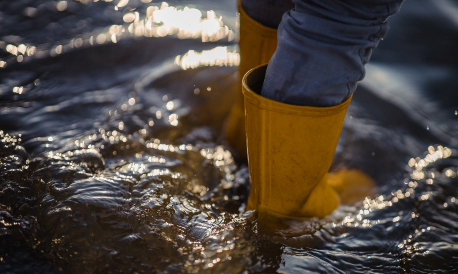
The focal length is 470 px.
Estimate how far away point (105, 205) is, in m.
0.590
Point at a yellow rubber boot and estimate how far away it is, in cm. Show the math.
Pixel: (290, 152)
Opposite edges: (266, 65), (305, 215)
Apparent size = sqrt((305 - 266)**2 + (215 - 65)**2) = 155 px
Real size ~ 19.0 cm
Distance = focal length * real size / apparent size = 470 * 19.0 / 155 = 57.6 cm
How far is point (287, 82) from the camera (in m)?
0.527
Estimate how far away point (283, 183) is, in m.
0.591
